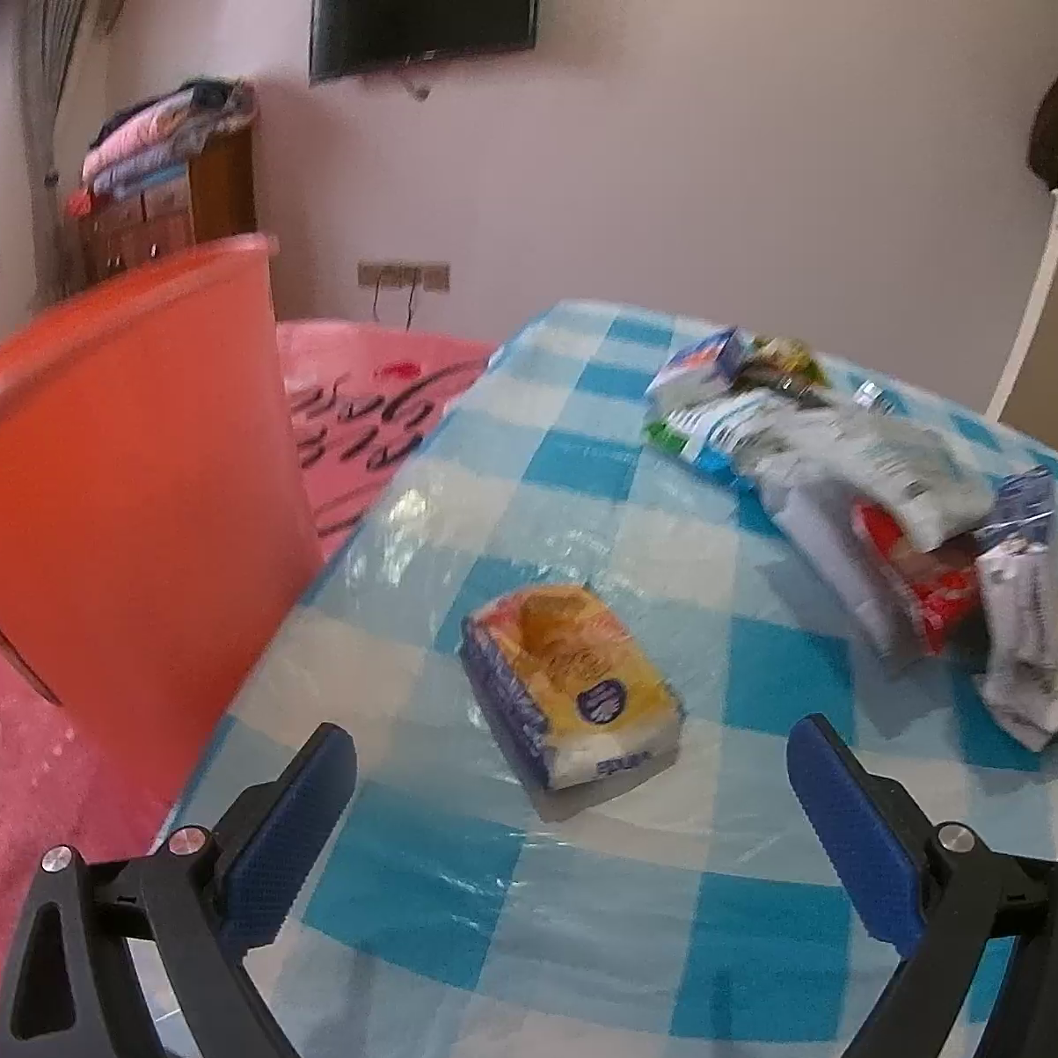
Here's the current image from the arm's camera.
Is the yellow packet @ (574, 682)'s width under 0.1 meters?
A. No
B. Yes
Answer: B.
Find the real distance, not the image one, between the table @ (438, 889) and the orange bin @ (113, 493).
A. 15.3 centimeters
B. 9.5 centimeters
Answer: A.
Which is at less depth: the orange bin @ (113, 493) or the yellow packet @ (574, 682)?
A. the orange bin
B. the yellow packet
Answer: A.
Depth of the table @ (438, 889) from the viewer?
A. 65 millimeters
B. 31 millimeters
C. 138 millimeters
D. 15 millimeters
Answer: C.
